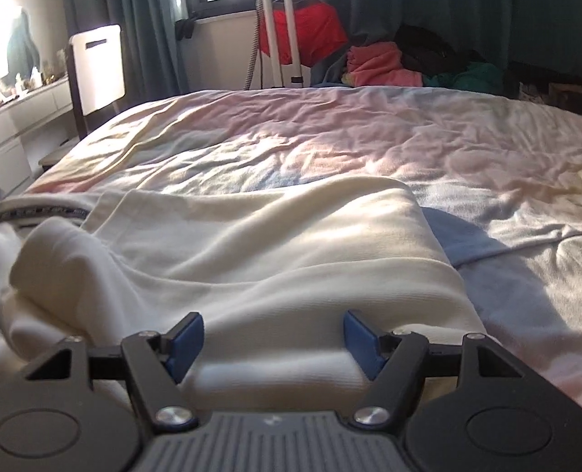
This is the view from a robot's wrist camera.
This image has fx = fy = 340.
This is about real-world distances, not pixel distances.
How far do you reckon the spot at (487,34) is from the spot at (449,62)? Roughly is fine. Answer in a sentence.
The distance of the spot at (487,34) from the spot at (449,62) is about 19 in.
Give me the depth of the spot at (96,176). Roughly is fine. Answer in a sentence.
Looking through the camera, the spot at (96,176) is about 17 in away.
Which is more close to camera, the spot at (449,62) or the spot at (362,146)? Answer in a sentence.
Of the spot at (449,62) and the spot at (362,146), the one in front from the camera's view is the spot at (362,146).
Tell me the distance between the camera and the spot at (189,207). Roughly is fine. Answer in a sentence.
The spot at (189,207) has a depth from the camera of 12 in.
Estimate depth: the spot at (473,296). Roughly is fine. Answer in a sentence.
The picture puts the spot at (473,296) at a depth of 9 in.
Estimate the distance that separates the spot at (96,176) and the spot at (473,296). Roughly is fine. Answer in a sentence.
The straight-line distance between the spot at (96,176) and the spot at (473,296) is 19 in.
